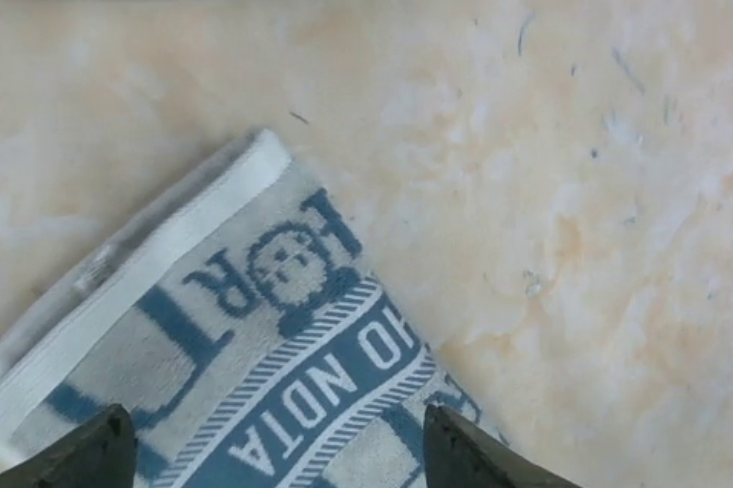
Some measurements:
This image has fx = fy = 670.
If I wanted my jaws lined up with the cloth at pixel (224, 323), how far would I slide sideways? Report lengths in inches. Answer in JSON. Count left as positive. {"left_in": 0.7}
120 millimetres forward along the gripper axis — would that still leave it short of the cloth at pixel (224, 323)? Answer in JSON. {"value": false}
